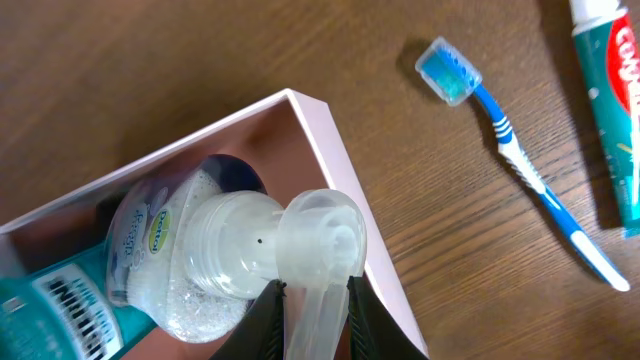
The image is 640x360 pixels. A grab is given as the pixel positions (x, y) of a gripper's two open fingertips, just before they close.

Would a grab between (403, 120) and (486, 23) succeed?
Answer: Yes

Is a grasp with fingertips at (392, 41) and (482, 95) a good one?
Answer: No

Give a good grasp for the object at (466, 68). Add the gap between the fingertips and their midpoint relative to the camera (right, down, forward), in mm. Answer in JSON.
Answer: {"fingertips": [[415, 102], [474, 45]], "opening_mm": 46, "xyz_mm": [76, -65, 198]}

